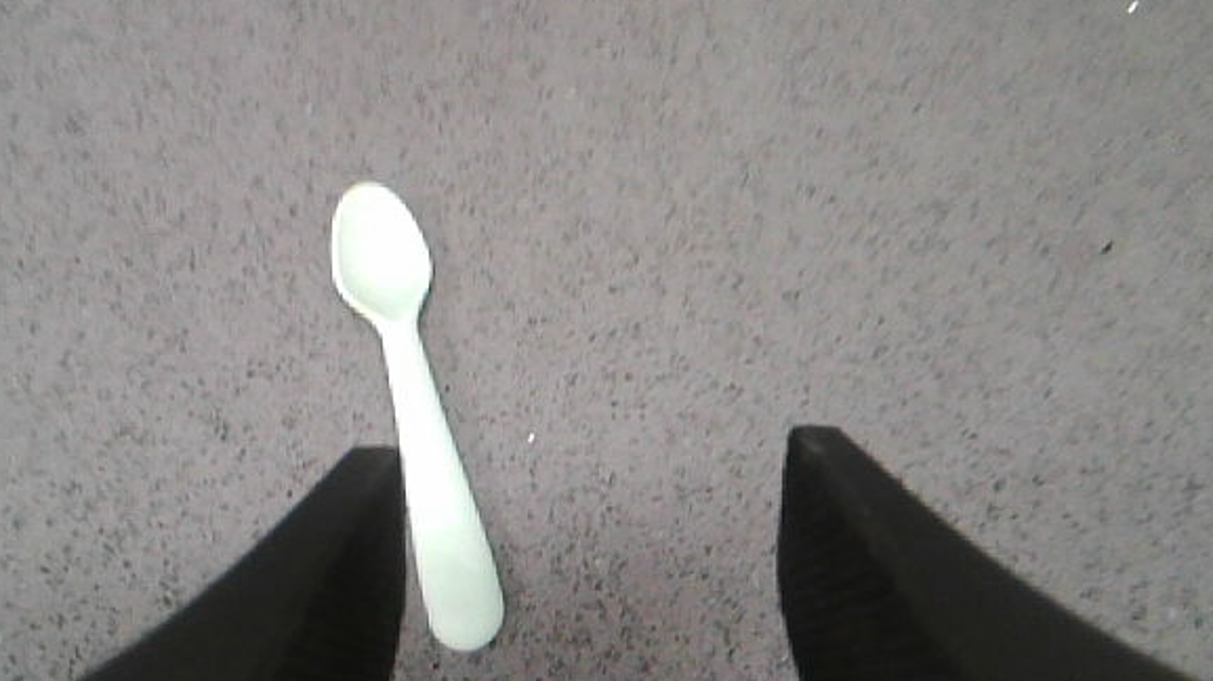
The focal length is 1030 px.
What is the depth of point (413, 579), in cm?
31.3
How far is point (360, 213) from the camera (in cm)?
37.2
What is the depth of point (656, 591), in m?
0.316
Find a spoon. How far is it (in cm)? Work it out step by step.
Position in the image: (410, 417)
Opposite edges: (361, 184), (477, 647)
Span in pixels = sqrt((477 - 361)^2 + (647 - 184)^2) = 477 px
Physical span: about 16.6 cm
Distance from the camera = focal length * physical span / span in pixels = 1030 * 16.6 / 477 = 35.8 cm
